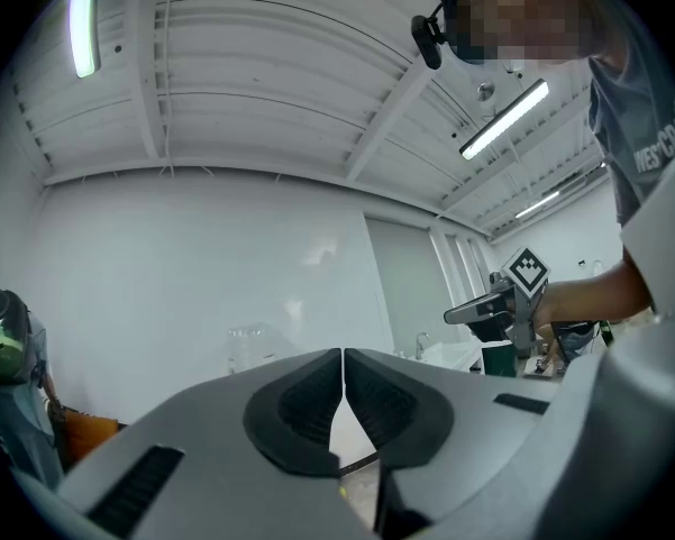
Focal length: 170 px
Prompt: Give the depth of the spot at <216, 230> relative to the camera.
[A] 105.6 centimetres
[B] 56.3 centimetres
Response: A

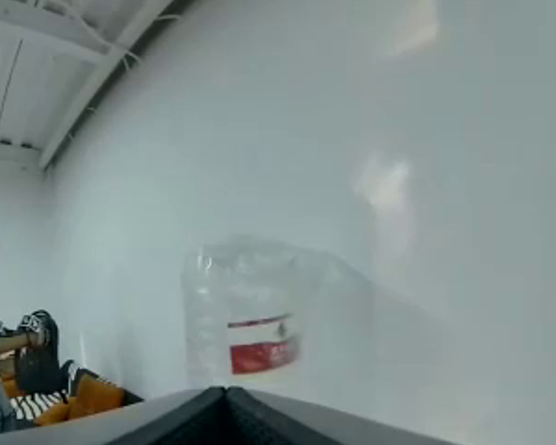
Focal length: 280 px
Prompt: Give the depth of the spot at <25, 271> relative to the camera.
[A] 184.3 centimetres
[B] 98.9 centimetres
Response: A

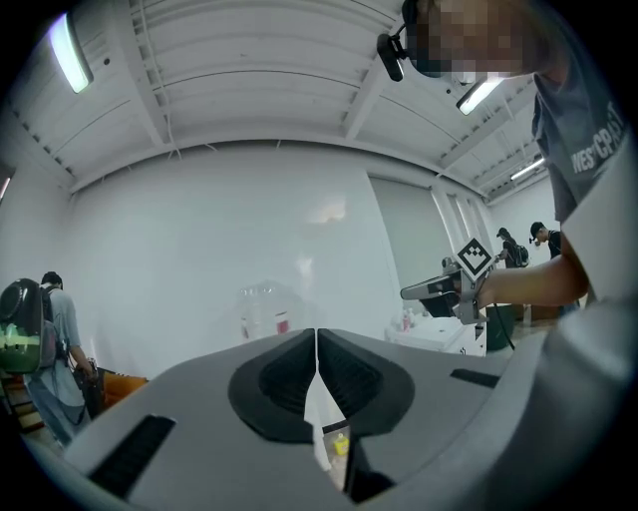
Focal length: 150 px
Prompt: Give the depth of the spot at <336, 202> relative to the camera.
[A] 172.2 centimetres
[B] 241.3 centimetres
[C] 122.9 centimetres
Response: C

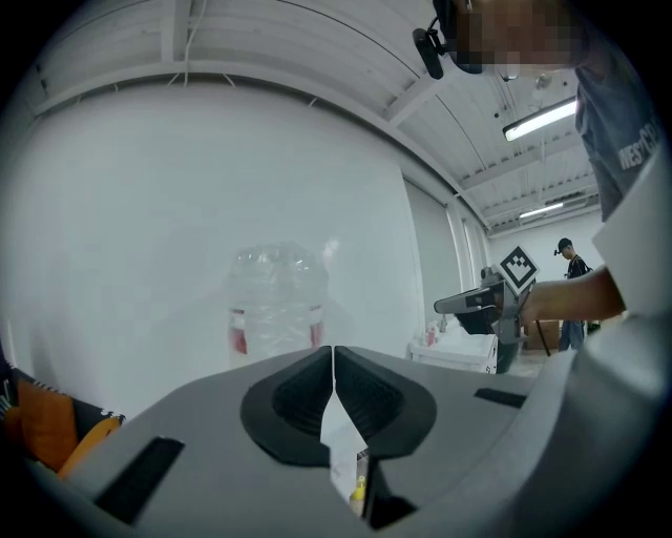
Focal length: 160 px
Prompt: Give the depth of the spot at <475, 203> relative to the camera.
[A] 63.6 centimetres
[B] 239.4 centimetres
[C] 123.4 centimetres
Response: B

